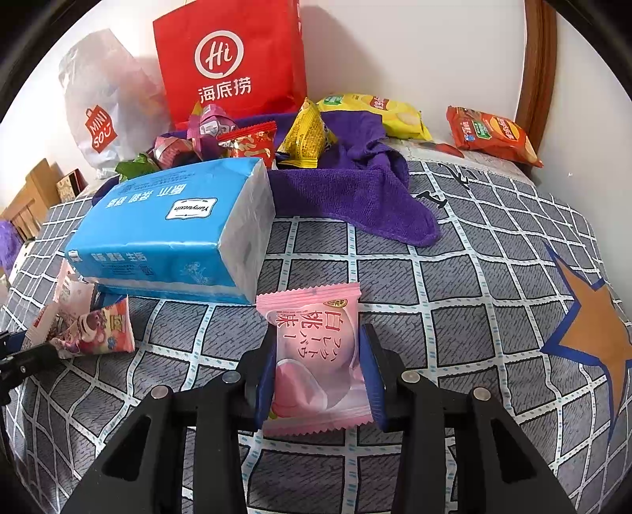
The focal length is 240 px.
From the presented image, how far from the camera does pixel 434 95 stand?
339 millimetres

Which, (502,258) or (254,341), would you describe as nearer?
(254,341)

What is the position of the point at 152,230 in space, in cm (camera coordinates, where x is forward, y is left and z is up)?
(10.2, 8.6, 2.0)

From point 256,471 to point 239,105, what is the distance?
1.349 feet

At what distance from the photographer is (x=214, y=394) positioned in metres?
0.066

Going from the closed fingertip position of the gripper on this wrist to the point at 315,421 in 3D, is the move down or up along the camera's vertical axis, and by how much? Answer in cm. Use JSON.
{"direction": "down", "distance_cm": 3.0}

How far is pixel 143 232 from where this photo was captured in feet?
0.336

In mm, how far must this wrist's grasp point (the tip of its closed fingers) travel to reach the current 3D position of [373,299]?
35

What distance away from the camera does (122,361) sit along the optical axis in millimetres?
109

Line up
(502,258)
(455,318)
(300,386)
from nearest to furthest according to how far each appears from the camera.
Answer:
(300,386) < (455,318) < (502,258)

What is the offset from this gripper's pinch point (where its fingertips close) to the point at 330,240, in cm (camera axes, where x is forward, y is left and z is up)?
(4.0, -0.6, 5.6)

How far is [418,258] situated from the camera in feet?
0.508

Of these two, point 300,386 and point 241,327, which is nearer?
point 300,386

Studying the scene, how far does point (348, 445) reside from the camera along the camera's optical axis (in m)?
0.088

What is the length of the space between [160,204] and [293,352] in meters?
0.108

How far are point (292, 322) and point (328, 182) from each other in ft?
0.334

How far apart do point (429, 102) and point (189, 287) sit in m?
0.488

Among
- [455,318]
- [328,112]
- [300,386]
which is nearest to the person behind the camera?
[300,386]

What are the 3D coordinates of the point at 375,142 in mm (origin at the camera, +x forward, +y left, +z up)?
(192, -49, 113)

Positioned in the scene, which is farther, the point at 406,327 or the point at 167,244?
the point at 406,327

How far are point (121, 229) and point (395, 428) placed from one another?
0.164 m

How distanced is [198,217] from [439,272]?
0.468ft

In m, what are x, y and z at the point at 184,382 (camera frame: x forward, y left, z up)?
(0.106, 0.073, -0.061)

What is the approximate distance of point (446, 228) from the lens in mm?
169

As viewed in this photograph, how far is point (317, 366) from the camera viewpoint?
0.102 m

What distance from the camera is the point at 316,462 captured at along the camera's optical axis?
0.082m

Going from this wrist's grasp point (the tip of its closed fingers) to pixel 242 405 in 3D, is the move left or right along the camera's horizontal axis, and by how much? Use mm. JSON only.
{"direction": "left", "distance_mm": 26}
